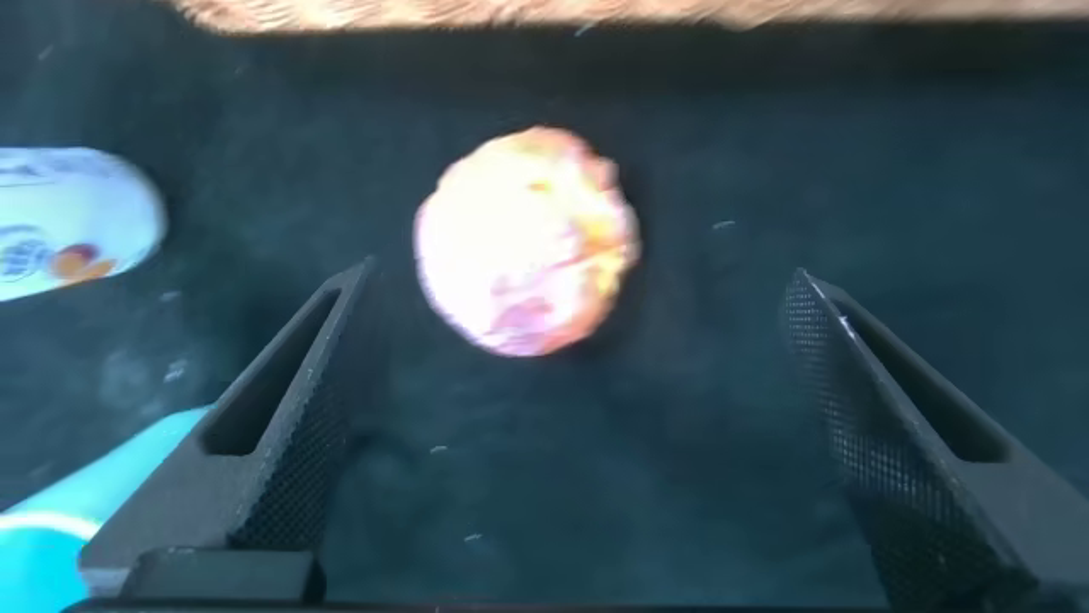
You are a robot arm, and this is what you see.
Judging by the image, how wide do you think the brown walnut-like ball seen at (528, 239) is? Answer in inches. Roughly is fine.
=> About 3 in
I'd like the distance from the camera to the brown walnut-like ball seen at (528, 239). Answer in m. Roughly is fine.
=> About 0.17 m
